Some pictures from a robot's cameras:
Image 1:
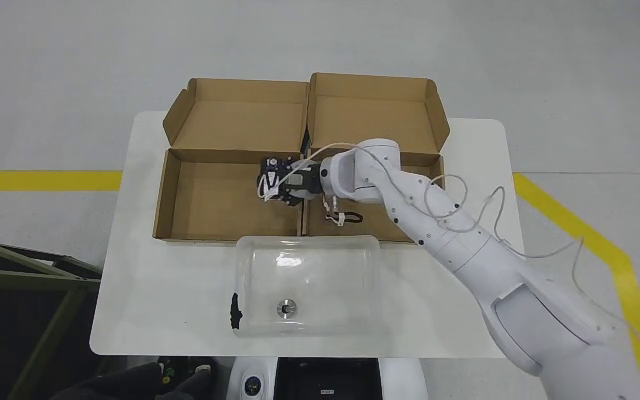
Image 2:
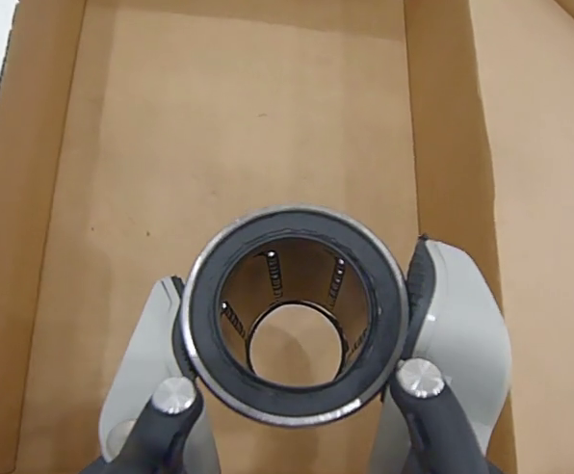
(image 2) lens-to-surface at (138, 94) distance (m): 0.27
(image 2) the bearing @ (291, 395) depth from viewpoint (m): 0.10
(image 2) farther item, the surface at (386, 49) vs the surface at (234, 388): surface at (386, 49)
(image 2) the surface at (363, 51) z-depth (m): 0.30
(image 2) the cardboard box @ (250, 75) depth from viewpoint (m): 0.29
